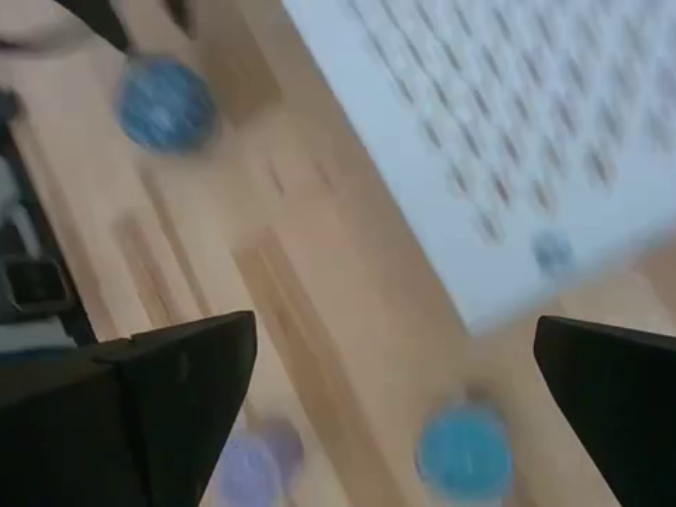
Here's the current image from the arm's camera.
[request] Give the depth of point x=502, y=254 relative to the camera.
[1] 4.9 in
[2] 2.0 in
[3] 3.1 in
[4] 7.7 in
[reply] 1
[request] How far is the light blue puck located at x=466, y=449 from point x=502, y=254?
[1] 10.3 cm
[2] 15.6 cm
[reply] 2
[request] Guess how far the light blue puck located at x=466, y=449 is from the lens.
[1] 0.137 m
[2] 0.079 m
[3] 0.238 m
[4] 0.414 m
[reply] 3
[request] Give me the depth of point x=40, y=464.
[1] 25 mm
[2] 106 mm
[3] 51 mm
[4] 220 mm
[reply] 3
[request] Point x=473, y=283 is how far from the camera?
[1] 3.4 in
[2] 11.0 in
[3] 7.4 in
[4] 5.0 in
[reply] 4
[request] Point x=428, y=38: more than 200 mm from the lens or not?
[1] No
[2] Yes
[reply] 1
